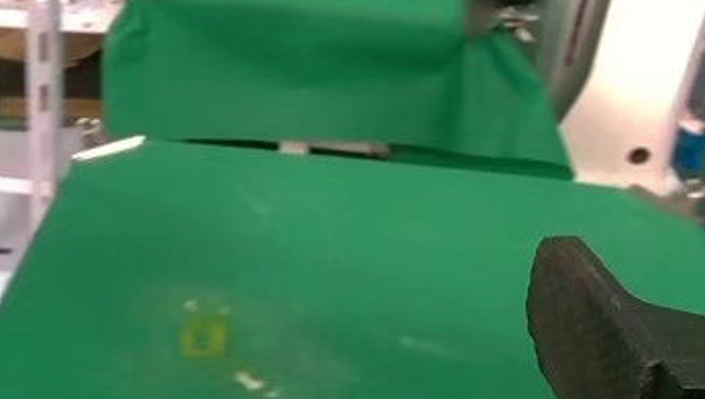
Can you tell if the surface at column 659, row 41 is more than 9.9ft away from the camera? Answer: Nope.
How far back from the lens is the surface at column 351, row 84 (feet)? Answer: 4.5ft.
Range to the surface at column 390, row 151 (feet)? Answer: 4.8ft.
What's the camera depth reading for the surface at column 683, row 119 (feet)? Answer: 7.4ft.
